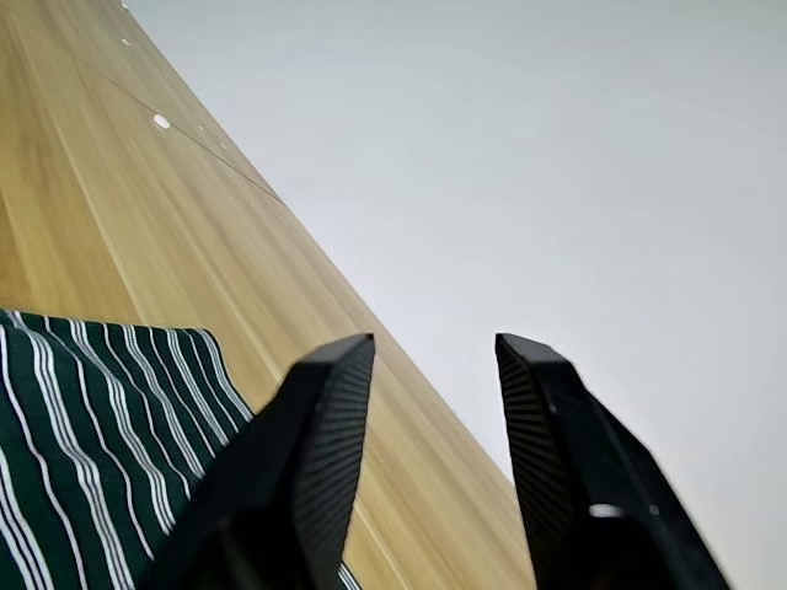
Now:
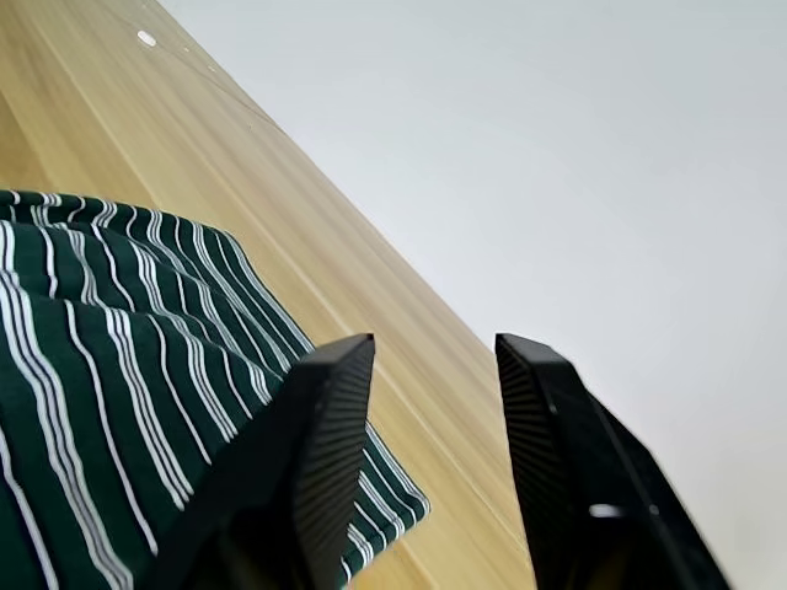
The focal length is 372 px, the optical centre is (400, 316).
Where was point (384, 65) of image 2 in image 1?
[379, 158]
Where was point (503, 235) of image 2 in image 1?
[480, 319]
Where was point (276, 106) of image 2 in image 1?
[278, 183]
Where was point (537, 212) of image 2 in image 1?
[512, 301]
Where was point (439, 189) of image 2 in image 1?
[422, 271]
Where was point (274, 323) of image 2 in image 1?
[229, 422]
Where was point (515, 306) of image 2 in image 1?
[489, 389]
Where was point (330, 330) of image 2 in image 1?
hidden
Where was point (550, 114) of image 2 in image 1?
[526, 214]
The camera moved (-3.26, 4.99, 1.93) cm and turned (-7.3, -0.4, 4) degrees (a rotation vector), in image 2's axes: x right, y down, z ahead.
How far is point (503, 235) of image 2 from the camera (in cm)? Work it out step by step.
In image 1: (480, 319)
Lens distortion: small
Corrected for the turn = (480, 319) rotated by (7.3, 0.4, -4) degrees = (482, 266)
Shift in y = 266 − 235 = 31 px
Pixels from centre = 266 − 316 = -50 px
Depth = (focal length × move down − pixels from centre × move ahead) ÷ shift = (372 × 4.99 − (-50) × 1.93) ÷ 31 = (1856.28 − (-96.5)) ÷ 31 = 1952.78 ÷ 31 = 63.0 cm
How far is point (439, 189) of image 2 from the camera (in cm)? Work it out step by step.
In image 1: (422, 271)
Lens distortion: small
Corrected for the turn = (422, 271) rotated by (7.3, 0.4, -4) degrees = (420, 220)
Shift in y = 220 − 189 = 31 px
Pixels from centre = 220 − 316 = -96 px
Depth = (focal length × move down − pixels from centre × move ahead) ÷ shift = (372 × 4.99 − (-96) × 1.93) ÷ 31 = (1856.28 − (-185.28)) ÷ 31 = 2041.56 ÷ 31 = 65.9 cm
